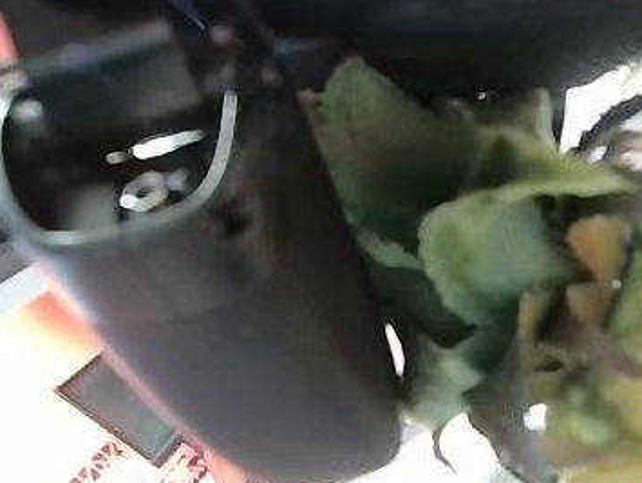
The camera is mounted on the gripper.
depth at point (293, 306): 2.8 in
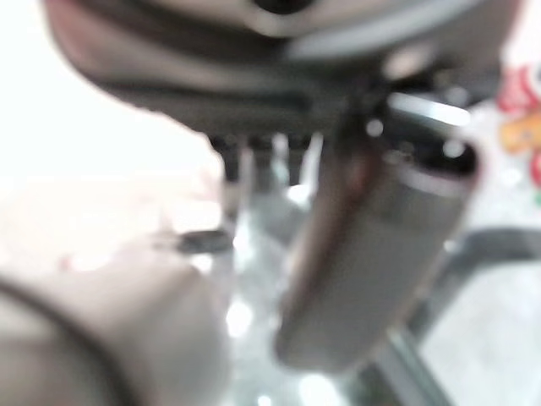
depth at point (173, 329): 6.7 in
